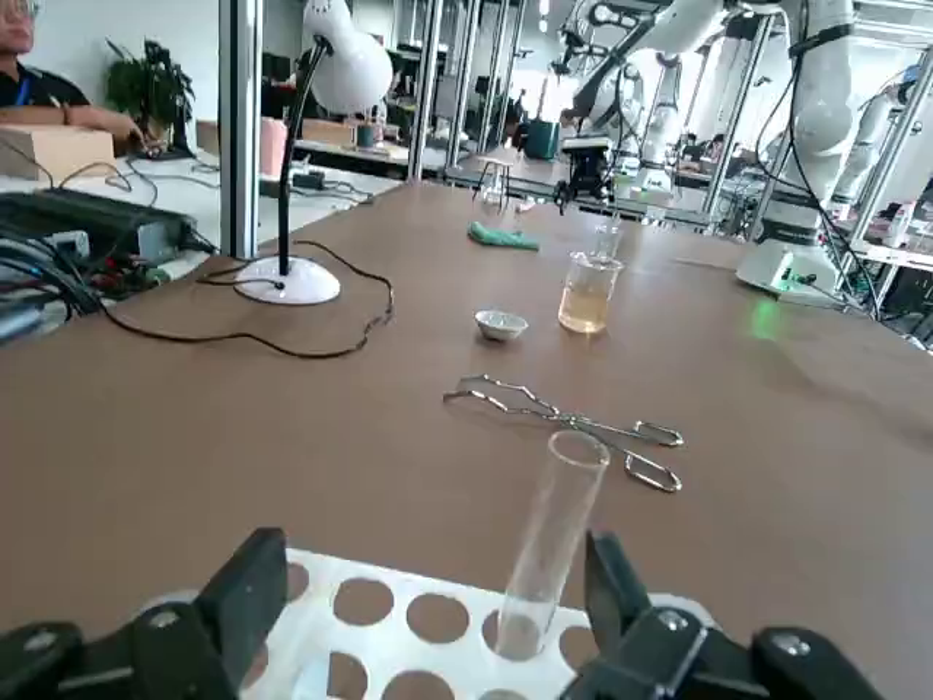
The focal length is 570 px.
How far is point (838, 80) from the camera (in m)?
1.050
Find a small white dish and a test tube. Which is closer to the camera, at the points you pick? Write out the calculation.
Small white dish: at (500, 327), depth ~ 70.5 cm
Test tube: at (578, 458), depth ~ 16.5 cm
Depths: 16.5 < 70.5
Closer to the camera: test tube
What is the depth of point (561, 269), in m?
1.127
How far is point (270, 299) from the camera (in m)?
0.718
